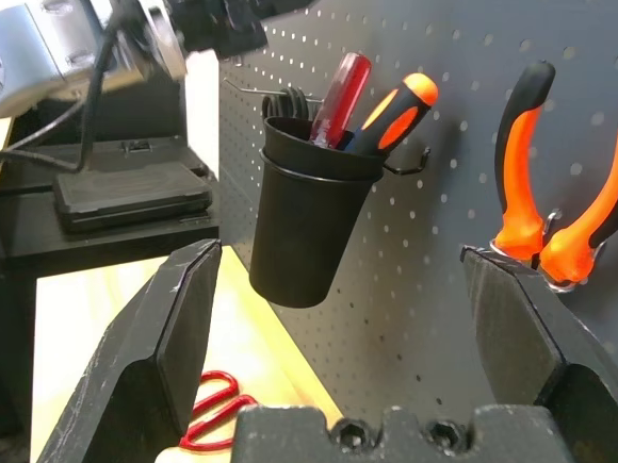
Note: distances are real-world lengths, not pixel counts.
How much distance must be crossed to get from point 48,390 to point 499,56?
507 mm

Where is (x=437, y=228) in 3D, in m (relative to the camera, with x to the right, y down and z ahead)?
(0.089, -0.002, 0.293)

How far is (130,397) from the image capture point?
7.8cm

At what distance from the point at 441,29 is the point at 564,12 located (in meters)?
0.078

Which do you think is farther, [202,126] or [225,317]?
[202,126]

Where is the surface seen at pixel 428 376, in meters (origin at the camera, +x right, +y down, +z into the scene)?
(0.092, 0.110, 0.322)

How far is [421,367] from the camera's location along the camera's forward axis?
1.079ft

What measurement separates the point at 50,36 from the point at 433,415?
353 mm

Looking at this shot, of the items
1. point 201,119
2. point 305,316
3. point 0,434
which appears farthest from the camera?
point 201,119

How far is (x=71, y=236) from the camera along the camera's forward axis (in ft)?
2.957

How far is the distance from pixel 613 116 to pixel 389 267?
0.191 m

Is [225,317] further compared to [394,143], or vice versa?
[225,317]

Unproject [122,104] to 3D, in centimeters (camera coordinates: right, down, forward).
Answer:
(-65.9, -44.8, 148.8)

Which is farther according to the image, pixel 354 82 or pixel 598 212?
pixel 354 82

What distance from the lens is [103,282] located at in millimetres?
613

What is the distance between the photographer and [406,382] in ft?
1.144

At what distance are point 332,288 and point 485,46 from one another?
26.8 centimetres

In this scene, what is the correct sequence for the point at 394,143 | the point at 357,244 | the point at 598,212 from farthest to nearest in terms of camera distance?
1. the point at 357,244
2. the point at 394,143
3. the point at 598,212

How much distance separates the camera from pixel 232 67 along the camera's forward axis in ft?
1.981

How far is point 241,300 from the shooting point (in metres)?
0.612

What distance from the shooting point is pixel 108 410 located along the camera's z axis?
70 millimetres

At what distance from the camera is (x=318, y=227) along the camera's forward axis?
0.884 feet

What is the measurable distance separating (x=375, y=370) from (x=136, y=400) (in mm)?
336
